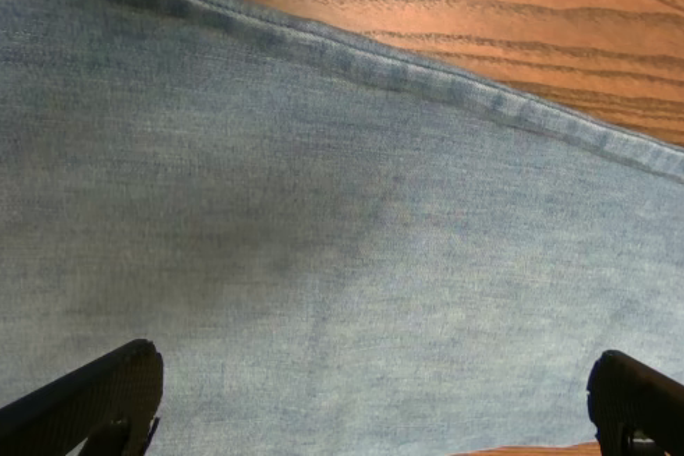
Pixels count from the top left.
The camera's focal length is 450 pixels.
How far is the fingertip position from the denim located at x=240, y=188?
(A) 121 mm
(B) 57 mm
A
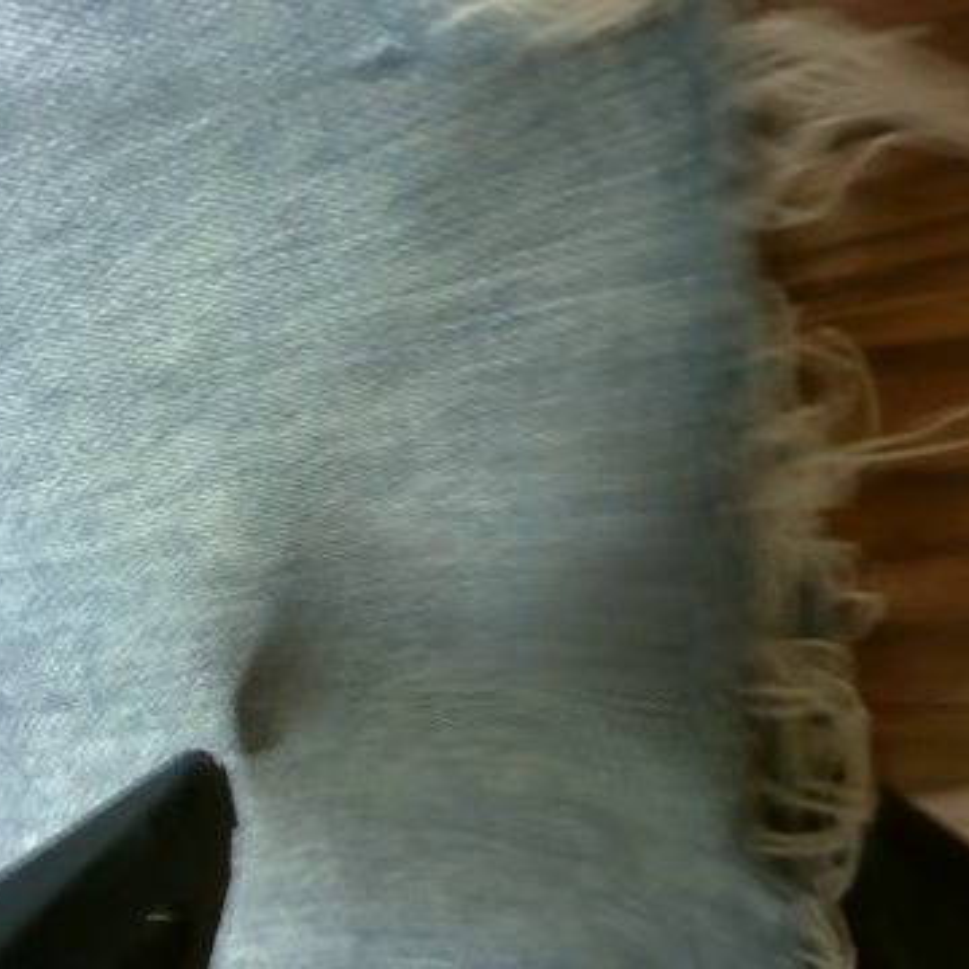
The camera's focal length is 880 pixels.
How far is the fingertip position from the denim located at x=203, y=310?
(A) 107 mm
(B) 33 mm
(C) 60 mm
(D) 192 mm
C
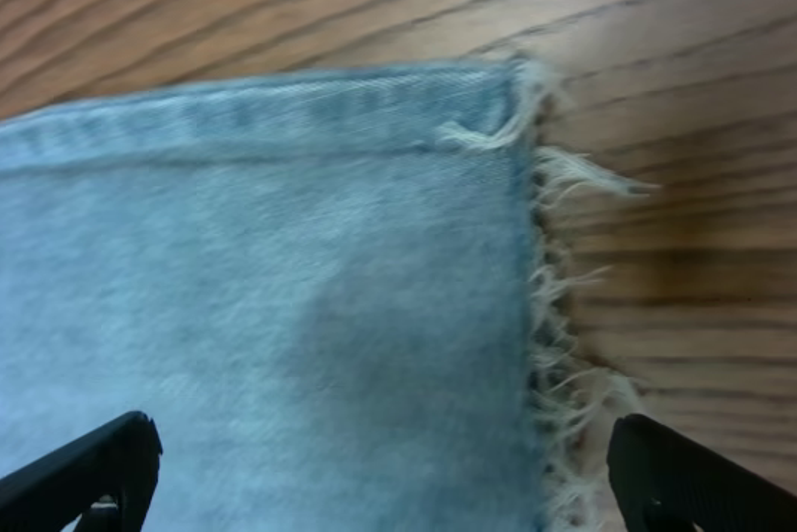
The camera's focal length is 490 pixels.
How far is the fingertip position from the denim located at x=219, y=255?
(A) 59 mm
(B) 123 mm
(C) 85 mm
C
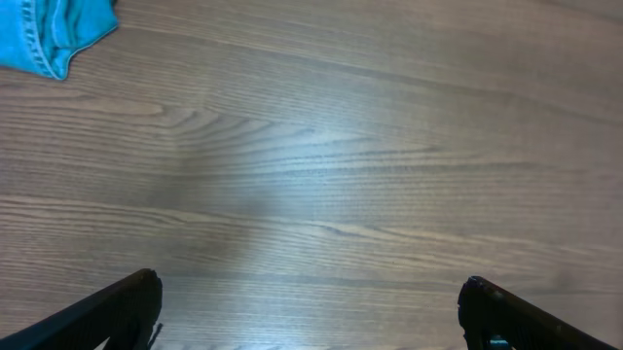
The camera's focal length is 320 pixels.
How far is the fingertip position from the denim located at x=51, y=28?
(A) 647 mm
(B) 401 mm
B
